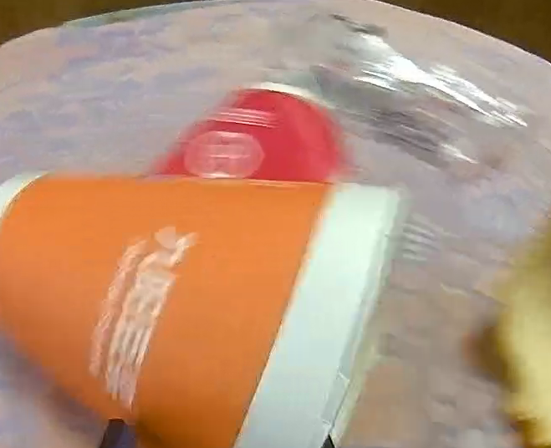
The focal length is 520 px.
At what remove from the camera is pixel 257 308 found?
0.102 meters

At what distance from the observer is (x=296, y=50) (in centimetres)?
33.5

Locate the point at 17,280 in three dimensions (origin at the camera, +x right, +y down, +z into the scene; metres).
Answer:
(-0.068, 0.014, 0.124)

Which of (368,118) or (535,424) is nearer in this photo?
(535,424)

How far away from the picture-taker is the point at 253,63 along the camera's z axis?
316 millimetres

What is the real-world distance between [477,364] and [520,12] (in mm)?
590

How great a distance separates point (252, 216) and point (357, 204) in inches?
0.92

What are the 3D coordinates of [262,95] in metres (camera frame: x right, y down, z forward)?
(-0.004, -0.050, 0.197)

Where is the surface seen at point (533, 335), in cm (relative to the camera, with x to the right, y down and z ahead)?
(8.5, 3.3, 15.1)

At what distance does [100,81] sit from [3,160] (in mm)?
87

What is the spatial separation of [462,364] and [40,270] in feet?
0.454

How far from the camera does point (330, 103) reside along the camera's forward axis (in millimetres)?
283

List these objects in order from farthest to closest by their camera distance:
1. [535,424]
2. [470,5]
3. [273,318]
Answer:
[470,5] > [535,424] > [273,318]

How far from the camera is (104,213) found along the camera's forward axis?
0.126 meters

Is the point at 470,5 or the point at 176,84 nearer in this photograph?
the point at 176,84

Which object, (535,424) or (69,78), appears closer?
(535,424)

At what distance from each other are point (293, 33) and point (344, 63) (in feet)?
0.214

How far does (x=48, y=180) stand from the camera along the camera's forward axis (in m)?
0.142

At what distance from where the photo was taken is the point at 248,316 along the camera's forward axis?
102 mm

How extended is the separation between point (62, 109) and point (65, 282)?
18.6 cm

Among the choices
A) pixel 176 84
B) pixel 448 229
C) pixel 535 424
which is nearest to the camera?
pixel 535 424

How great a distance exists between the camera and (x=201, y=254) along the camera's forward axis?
111mm

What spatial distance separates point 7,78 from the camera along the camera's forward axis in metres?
0.298
